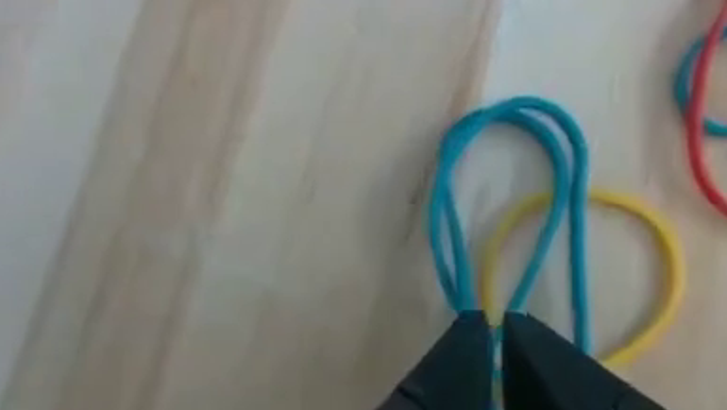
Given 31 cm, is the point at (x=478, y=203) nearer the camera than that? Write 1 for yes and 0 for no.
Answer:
1
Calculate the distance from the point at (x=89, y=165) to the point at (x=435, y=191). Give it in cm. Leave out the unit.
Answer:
6.6
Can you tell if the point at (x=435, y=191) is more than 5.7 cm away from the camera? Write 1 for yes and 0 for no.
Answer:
1
